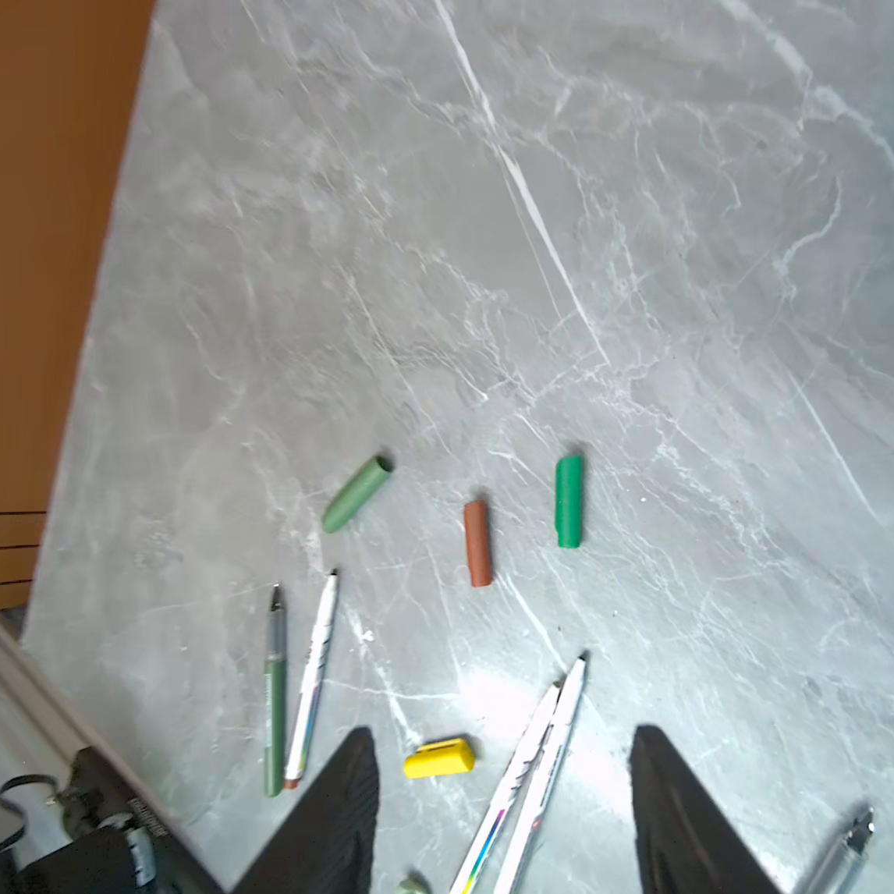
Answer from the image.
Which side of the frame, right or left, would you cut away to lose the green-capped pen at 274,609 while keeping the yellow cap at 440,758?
left

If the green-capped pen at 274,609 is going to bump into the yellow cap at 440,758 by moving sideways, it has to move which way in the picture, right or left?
right

